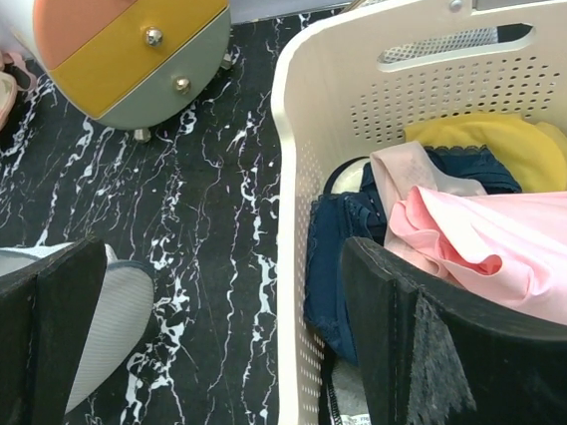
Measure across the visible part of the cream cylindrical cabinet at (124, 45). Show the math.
True size ~ 23.9 cm
Opposite edges: (24, 45), (227, 45)
Size in pixels = 227 - 24 = 203 px
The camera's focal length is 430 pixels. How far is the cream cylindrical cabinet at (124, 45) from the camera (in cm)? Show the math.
Distance = focal length * true size / size in pixels = 430 * 23.9 / 203 = 50.6 cm
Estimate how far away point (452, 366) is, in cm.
7.4
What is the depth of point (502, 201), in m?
0.335
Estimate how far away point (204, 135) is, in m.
0.572
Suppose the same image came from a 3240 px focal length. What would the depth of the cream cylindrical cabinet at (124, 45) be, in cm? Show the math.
Distance = focal length * true size / size in pixels = 3240 * 23.9 / 203 = 381.5 cm
